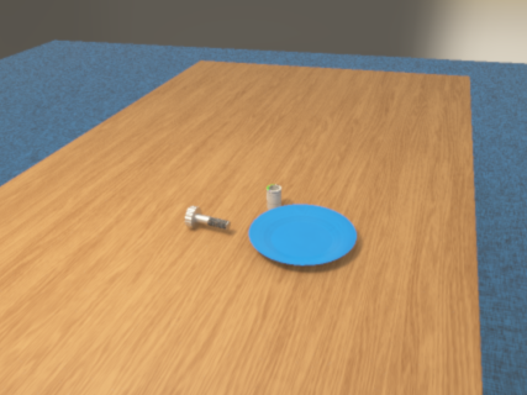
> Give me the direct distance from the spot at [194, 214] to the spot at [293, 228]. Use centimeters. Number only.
21.3
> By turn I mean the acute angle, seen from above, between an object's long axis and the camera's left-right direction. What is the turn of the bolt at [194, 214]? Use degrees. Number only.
24
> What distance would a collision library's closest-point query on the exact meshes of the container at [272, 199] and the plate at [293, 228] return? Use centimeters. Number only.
1.7
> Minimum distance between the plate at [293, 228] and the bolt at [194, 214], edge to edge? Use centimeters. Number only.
4.3
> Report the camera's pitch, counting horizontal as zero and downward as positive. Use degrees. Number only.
30
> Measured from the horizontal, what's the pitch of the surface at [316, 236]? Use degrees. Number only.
0
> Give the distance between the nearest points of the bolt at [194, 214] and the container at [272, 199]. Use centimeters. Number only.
11.9
